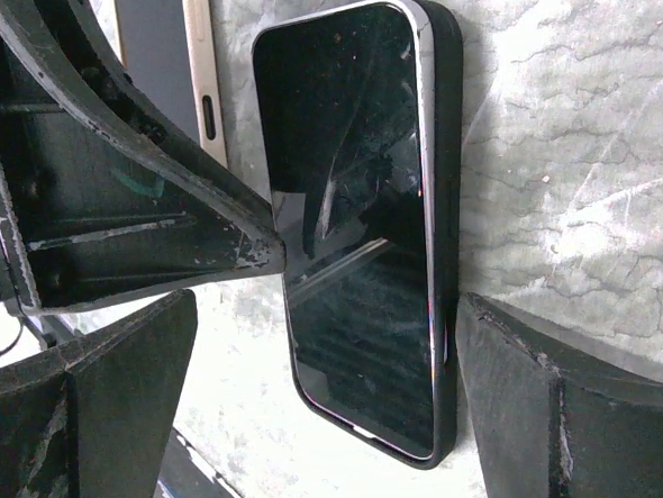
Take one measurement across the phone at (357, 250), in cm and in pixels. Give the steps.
Real size ~ 14.9 cm
Edges: (357, 3), (357, 436)
Size in the image = 436 - 3 = 433 px
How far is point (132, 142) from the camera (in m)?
0.137
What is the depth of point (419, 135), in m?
0.130
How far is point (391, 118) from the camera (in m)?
0.134
